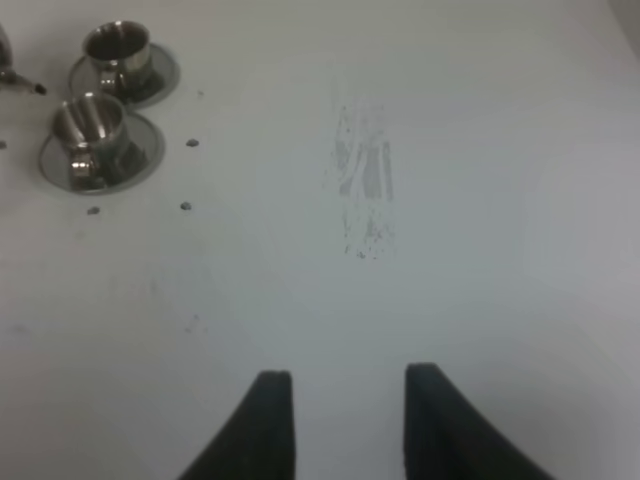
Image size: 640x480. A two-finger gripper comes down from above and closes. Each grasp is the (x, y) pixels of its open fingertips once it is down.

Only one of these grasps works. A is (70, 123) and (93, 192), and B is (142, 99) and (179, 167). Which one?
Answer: A

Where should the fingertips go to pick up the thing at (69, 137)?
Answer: [[38, 139], [144, 141]]

